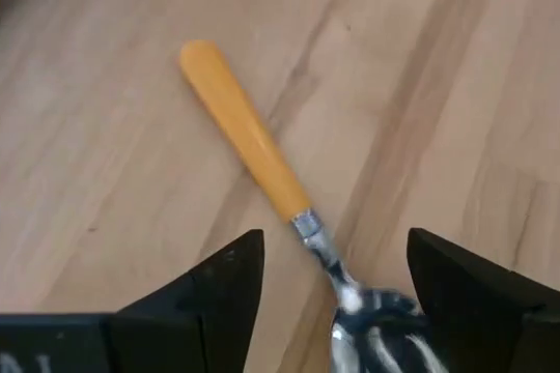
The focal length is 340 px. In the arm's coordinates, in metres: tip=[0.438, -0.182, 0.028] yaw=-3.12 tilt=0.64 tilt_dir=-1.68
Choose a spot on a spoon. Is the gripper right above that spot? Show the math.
Spoon: pixel (379, 343)
Going straight down, the gripper lands at: (323, 255)
Gap right in the picture ≈ 0.019 m
Gap up in the picture ≈ -0.031 m
Picture right, in the arm's axes = (cos(yaw), sin(yaw)) = (cos(-3.12), sin(-3.12)) = (-1.000, -0.022)
Picture up, in the arm's axes = (-sin(yaw), cos(yaw)) = (0.022, -1.000)
Move = gap right * picture right + gap up * picture up = 0.019 * (-1.000, -0.022) + (-0.031) * (0.022, -1.000) = (-0.020, 0.031) m
Goal = tip + move = (0.438, -0.182) + (-0.020, 0.031) = (0.418, -0.151) m
Length of the move = sqrt((-0.020)^2 + 0.031^2) = 0.037 m
Lined up (within 0.02 m)? 0.037 >= 0.02, so no
